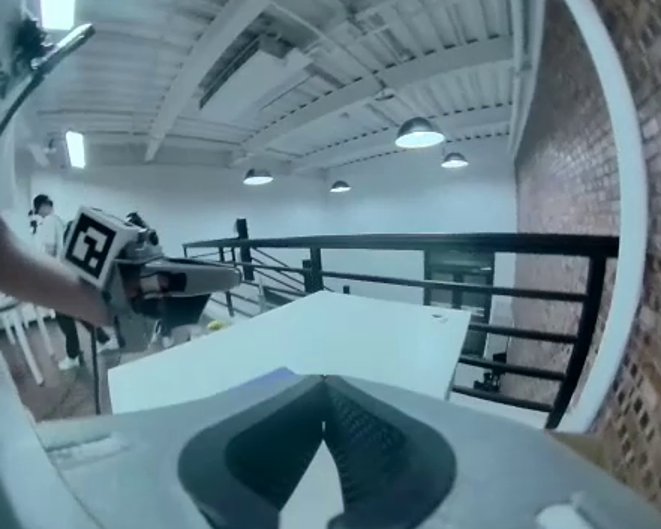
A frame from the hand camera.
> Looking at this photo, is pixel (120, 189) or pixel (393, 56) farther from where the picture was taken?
pixel (120, 189)
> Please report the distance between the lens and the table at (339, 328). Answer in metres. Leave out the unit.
0.62
